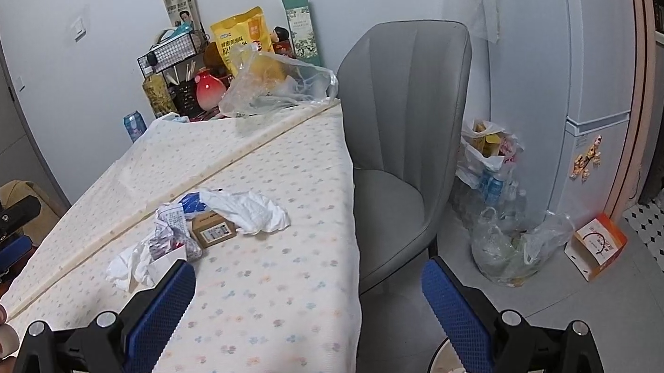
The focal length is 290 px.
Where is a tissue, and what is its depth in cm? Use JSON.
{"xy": [251, 212], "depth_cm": 30.9}
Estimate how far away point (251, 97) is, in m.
0.55
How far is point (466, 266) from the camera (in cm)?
96.1
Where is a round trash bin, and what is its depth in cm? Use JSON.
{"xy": [446, 362], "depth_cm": 47.0}
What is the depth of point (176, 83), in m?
0.95
